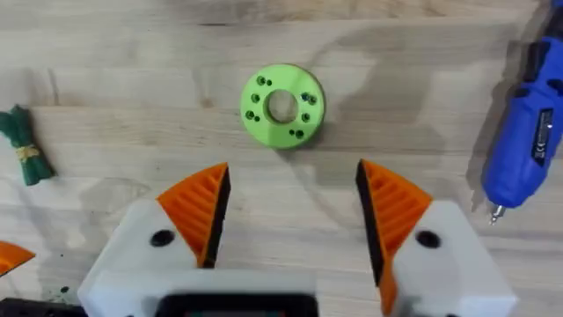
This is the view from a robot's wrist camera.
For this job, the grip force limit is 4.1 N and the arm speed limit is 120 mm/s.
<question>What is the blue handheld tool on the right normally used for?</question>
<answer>A powered hand tool of this kind is normally used with a rotating bit for work such as driving screws, drilling or grinding.</answer>
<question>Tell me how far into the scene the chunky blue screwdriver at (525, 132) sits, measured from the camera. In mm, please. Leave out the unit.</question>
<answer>288</answer>
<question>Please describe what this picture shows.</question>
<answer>The picture shows a pale wooden surface seen from above a two-fingered orange and white gripper, with a green ring containing small holes near the centre, a blue handheld tool on the right and a dark green tied bundle on the left.</answer>
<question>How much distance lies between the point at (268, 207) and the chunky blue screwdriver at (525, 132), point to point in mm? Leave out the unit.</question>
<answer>269</answer>
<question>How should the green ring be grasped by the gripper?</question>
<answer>It should be gripped gently across its outer edge, with one finger on each side.</answer>
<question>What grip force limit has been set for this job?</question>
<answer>4.1 N</answer>
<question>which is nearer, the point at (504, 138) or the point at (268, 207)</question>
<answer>point at (504, 138)</answer>
